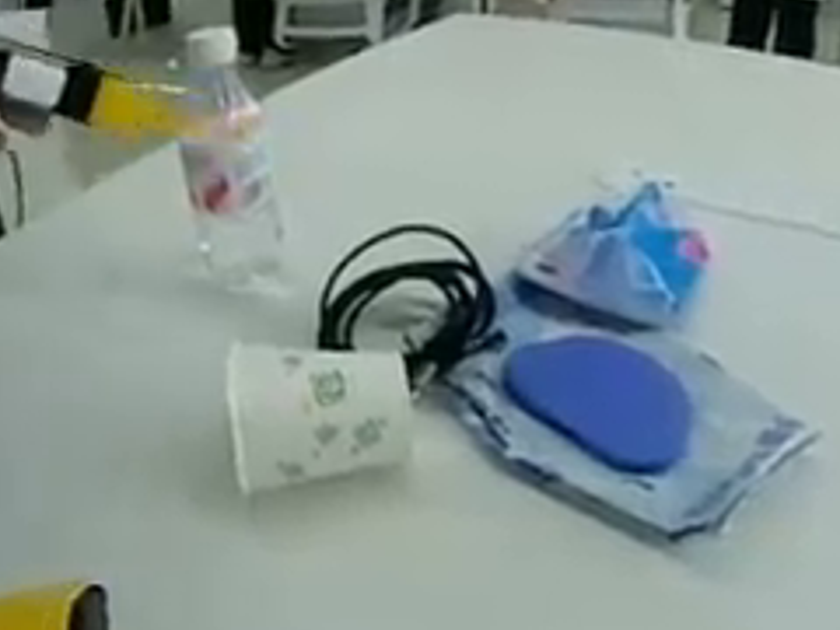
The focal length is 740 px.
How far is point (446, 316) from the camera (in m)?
0.413
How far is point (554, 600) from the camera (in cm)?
29.0
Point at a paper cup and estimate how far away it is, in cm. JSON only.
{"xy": [323, 414], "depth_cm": 32.0}
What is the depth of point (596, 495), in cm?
33.0
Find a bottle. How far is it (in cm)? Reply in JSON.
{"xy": [229, 159], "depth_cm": 43.7}
